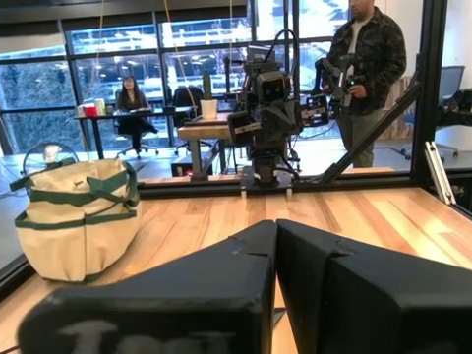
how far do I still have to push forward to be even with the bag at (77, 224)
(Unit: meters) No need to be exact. 0.27 m
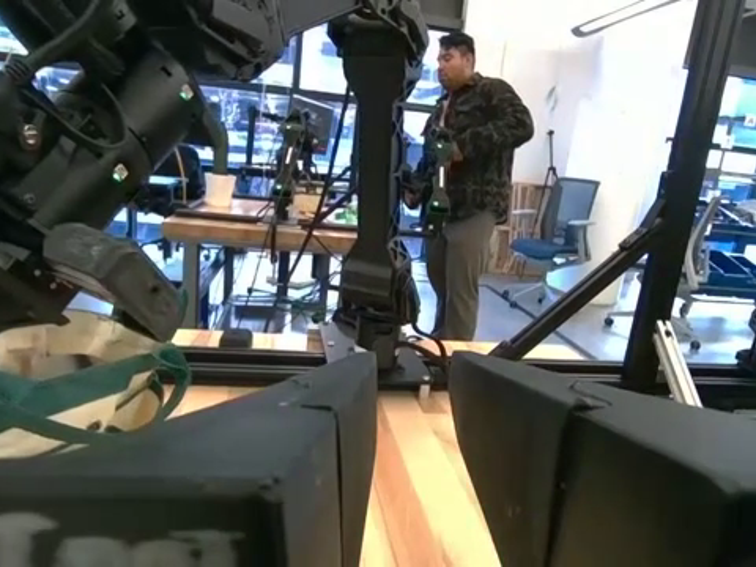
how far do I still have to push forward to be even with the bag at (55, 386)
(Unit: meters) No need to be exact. 0.14 m
